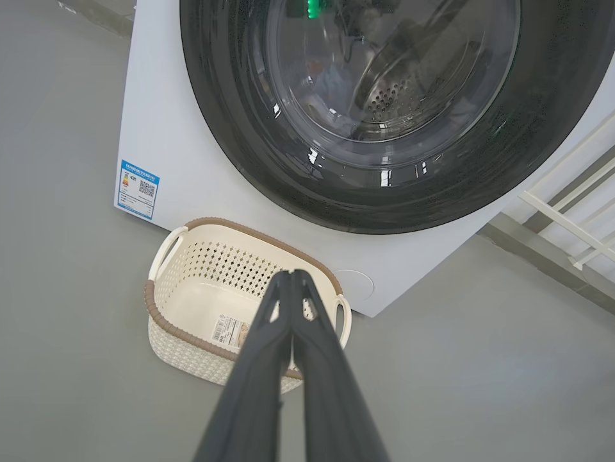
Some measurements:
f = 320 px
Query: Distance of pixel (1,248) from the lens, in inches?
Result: It's about 17 inches away.
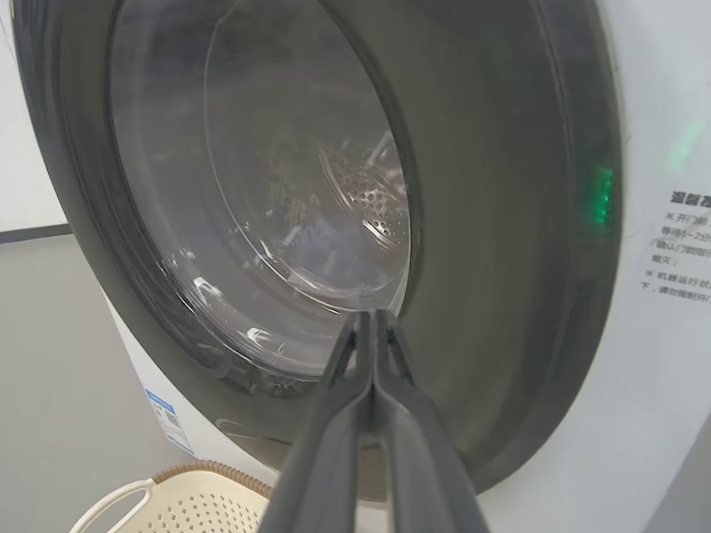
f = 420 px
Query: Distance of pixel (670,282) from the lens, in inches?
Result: It's about 6 inches away.
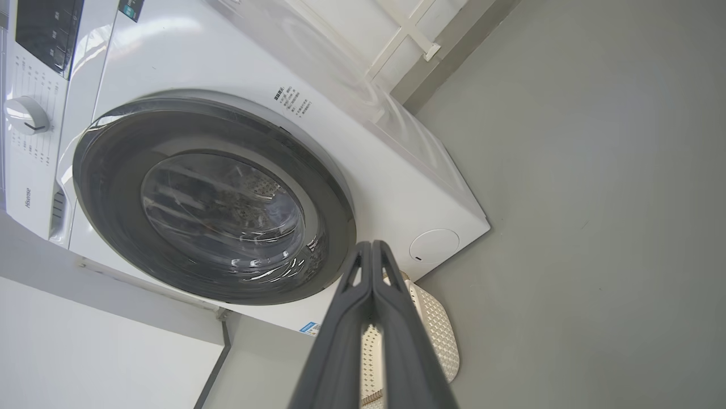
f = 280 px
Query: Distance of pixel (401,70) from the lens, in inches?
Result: It's about 44 inches away.
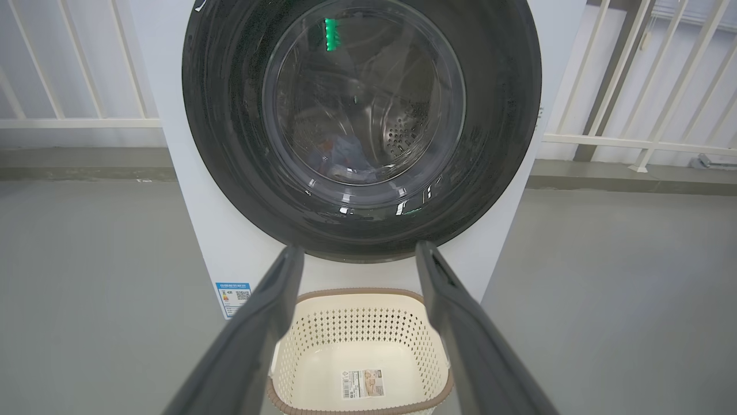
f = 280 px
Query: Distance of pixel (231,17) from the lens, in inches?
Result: It's about 12 inches away.
